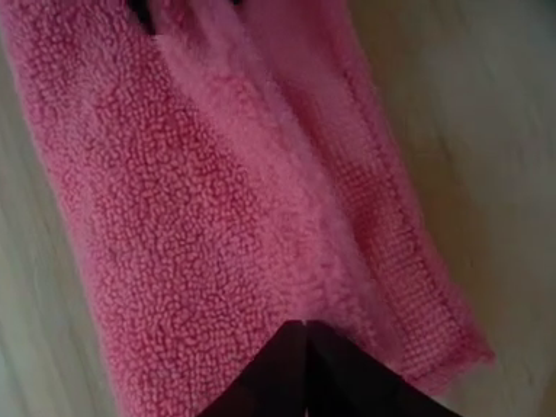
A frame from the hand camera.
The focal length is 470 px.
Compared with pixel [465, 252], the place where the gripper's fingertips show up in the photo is lower.
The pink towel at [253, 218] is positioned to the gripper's left.
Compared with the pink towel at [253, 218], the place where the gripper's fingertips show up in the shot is lower.
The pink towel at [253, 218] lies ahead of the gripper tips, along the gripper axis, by 0.9 inches.
